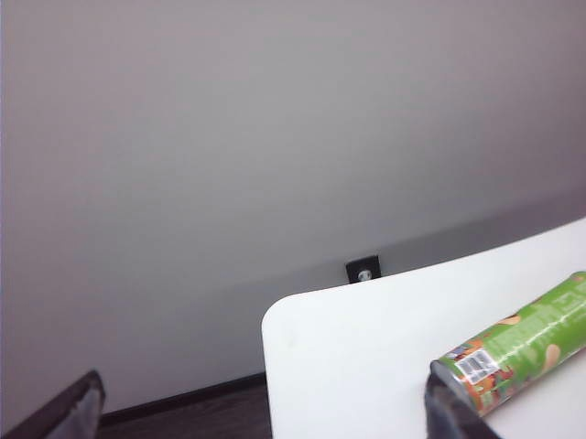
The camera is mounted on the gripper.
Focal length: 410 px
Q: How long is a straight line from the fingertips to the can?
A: about 387 millimetres
